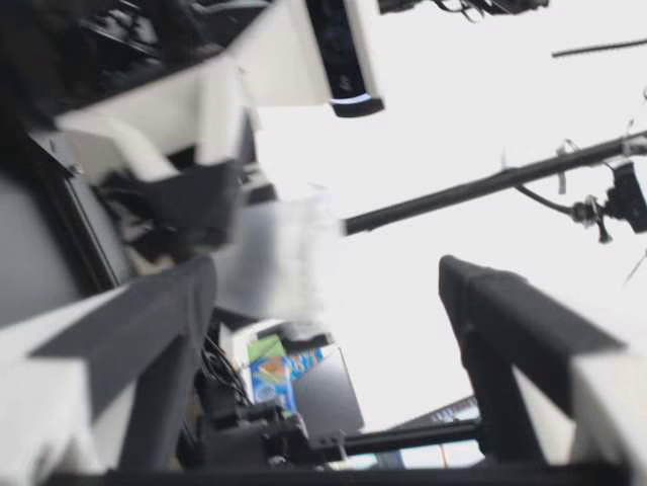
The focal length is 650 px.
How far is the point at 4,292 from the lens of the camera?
408mm

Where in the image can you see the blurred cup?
(277, 258)

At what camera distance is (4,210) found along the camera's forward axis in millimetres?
443

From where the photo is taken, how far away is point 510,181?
0.981 m
